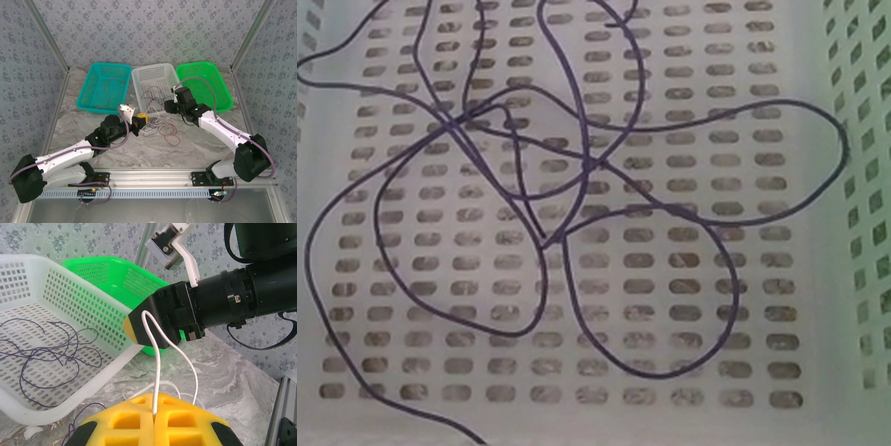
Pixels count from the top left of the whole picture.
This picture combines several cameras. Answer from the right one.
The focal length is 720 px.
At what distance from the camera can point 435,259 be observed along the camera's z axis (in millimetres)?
266

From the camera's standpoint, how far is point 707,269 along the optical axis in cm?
25.4

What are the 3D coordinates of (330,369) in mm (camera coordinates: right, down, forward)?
(-97, 54, 255)

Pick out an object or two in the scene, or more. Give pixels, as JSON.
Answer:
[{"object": "dark cable", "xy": [563, 194]}]

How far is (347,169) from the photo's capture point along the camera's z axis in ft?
0.926

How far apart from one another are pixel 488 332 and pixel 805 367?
4.22 inches

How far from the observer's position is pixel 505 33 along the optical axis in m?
0.297

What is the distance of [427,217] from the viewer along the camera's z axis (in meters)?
0.273

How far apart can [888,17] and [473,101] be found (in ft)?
0.498

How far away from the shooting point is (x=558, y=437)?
0.239 metres

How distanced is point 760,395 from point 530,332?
8.0 centimetres

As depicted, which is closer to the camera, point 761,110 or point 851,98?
point 851,98

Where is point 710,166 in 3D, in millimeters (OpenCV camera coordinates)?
(42, -21, 267)

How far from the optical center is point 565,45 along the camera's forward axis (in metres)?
0.292

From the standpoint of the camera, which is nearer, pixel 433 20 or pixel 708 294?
pixel 708 294

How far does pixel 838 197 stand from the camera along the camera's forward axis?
24.7 cm

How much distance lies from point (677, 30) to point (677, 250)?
0.092 meters
